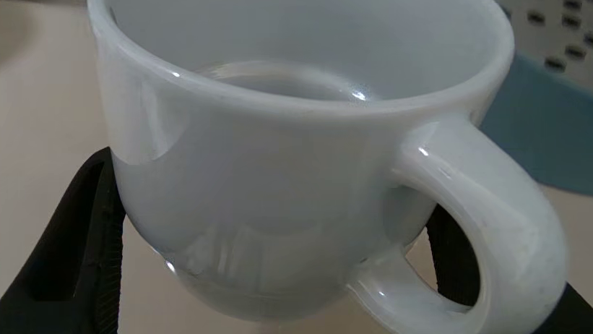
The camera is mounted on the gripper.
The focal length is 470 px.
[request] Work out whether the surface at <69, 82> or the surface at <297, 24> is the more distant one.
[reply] the surface at <69, 82>
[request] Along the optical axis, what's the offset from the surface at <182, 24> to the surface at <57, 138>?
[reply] 0.122 meters
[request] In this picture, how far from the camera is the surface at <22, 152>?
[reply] 0.234 meters
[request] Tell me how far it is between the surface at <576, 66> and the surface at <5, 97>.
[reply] 0.290 meters
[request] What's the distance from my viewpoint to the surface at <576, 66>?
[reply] 0.220 meters
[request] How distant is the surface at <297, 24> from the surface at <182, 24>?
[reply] 0.031 meters
